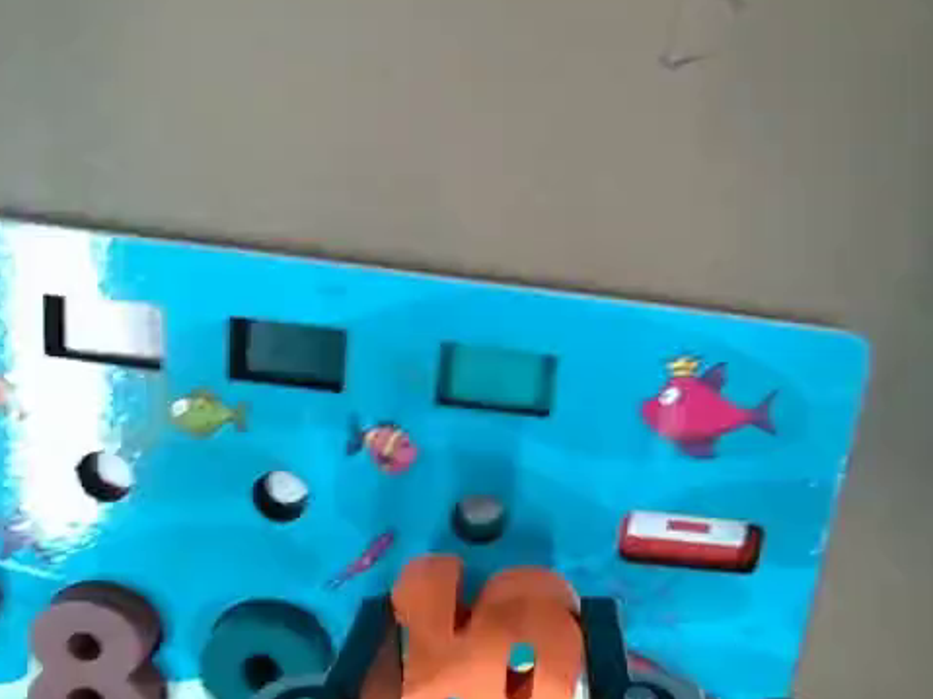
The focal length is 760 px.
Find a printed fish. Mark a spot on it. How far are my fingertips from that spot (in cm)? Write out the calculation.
Where the fingertips would meet: pixel (495, 629), depth: about 15.6 cm
Printed fish: pixel (197, 415), depth: about 17.2 cm
Forward = object depth - fingertip depth = 17.2 - 15.6 = 1.6 cm
Right of the fingertips: about -6.9 cm
Down from the fingertips: about -4.3 cm
Distance = sqrt(forward^2 + right^2 + down^2) = sqrt(1.6^2 + (-6.9)^2 + (-4.3)^2) = 8.3 cm
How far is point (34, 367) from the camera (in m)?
0.169
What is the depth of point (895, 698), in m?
0.195
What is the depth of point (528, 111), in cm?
15.9
